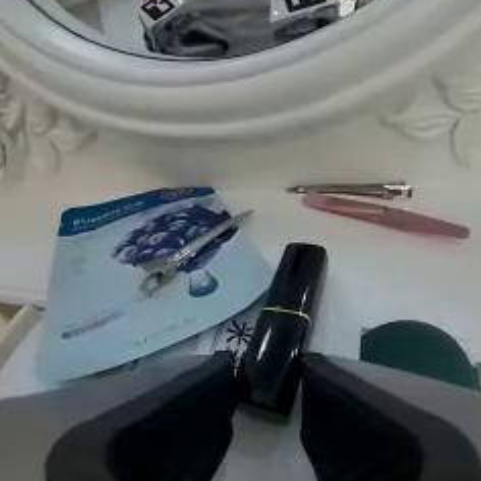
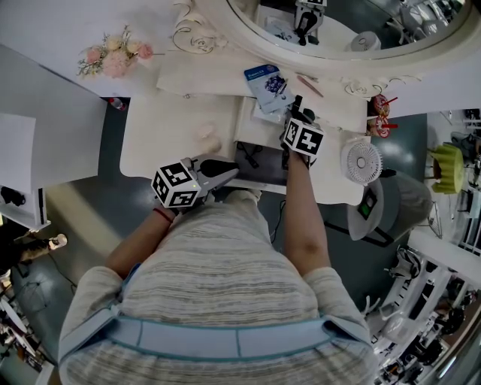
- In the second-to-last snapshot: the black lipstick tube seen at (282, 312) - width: 2 centimeters
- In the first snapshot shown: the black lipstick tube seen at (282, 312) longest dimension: 7 centimeters
